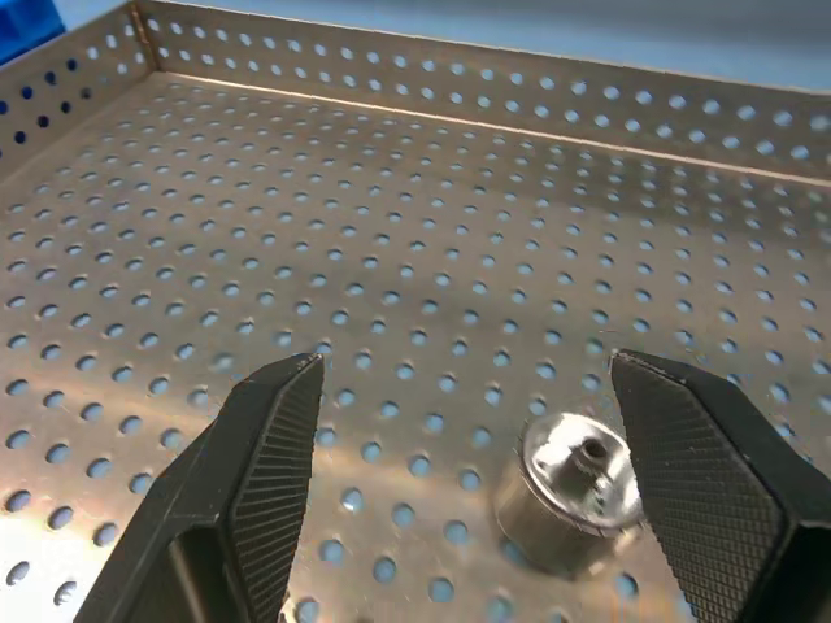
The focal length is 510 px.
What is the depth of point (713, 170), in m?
0.282
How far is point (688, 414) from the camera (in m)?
0.076
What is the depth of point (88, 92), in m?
0.295
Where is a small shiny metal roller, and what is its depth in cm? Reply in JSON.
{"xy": [566, 500], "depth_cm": 12.6}
